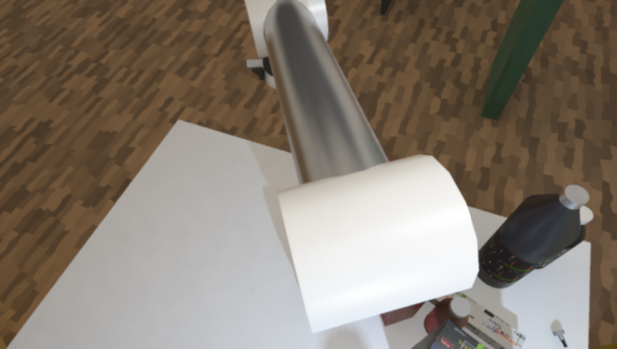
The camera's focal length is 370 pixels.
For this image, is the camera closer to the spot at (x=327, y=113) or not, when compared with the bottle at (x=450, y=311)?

yes

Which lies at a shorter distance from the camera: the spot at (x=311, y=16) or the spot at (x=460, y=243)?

the spot at (x=460, y=243)

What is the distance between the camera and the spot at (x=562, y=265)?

75.7 centimetres

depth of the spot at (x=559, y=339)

67.7 centimetres

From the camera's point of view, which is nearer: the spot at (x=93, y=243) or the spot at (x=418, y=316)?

the spot at (x=418, y=316)

